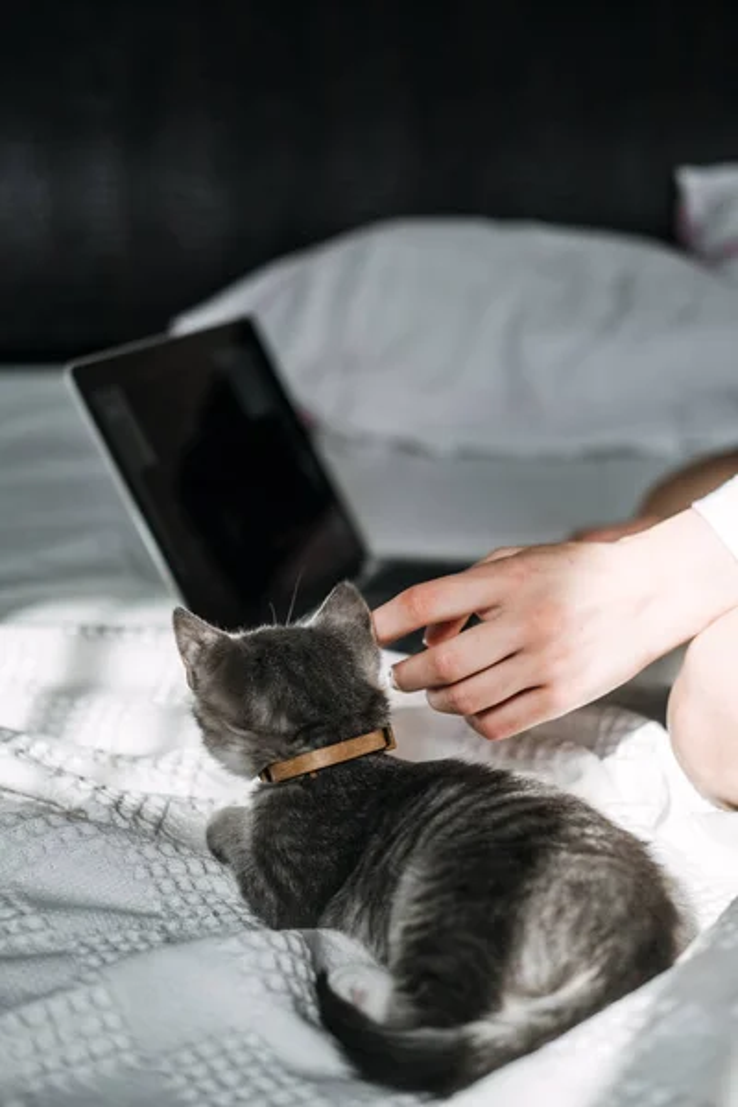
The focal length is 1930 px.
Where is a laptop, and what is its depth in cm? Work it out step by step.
Location: (229, 478)
Endpoints: (115, 349), (399, 648)
Size in pixels = √((399 - 115)² + (648 - 349)²) = 412 px
True size ≈ 26.9 cm
Distance = focal length × true size / size in pixels = 1930 × 26.9 / 412 = 126.0 cm
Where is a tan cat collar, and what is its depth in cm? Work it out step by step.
Location: (329, 757)
Endpoints: (259, 777), (393, 735)
Size in pixels = √((393 - 259)² + (777 - 735)²) = 140 px
True size ≈ 6.3 cm
Distance = focal length × true size / size in pixels = 1930 × 6.3 / 140 = 86.8 cm
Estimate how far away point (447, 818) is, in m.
0.83
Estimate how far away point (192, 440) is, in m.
1.25
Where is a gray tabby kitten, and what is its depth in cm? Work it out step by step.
Location: (417, 862)
Endpoints: (174, 622), (583, 1017)
Size in pixels = √((583 - 174)² + (1017 - 622)²) = 569 px
True size ≈ 23.8 cm
Distance = focal length × true size / size in pixels = 1930 × 23.8 / 569 = 80.7 cm
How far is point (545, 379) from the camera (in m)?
1.73
